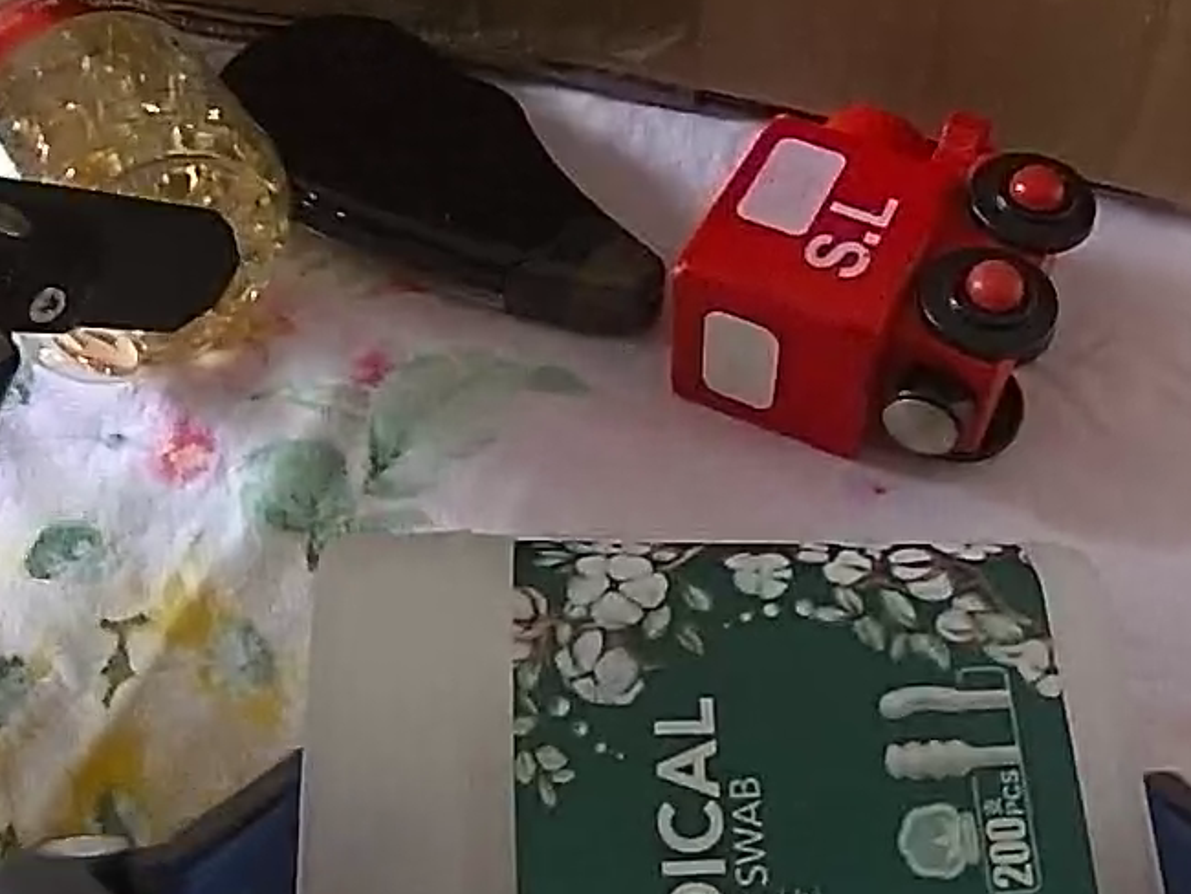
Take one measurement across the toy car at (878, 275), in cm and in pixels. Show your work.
Physical size ≈ 4.9 cm
Edge pixels: (710, 212), (1050, 340)
Apparent size = √((1050 - 710)² + (340 - 212)²) = 363 px
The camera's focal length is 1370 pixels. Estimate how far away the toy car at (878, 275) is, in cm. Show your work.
Distance = focal length × physical size / apparent size = 1370 × 4.9 / 363 = 18.5 cm
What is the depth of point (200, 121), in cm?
17.6
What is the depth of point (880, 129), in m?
0.200
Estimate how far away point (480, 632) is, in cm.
12.0
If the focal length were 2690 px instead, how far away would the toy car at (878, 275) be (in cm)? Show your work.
Distance = focal length × physical size / apparent size = 2690 × 4.9 / 363 = 36.3 cm
